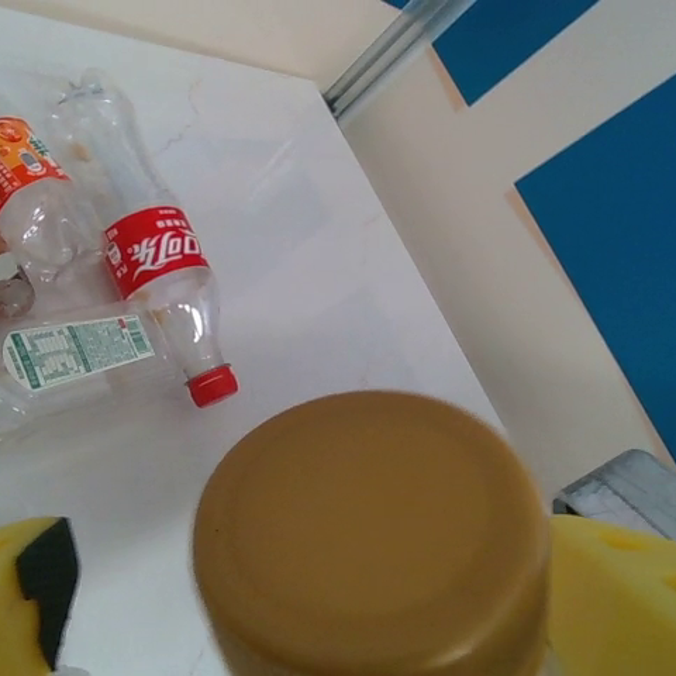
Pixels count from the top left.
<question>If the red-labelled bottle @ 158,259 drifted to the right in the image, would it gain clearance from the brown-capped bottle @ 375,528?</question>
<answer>No</answer>
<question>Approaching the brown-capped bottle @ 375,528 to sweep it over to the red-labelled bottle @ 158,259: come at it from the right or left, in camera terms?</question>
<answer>Right</answer>
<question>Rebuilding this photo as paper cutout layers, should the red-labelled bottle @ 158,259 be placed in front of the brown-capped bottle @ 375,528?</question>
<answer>No</answer>
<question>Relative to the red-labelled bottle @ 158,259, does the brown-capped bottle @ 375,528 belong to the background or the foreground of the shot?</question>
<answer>The foreground</answer>
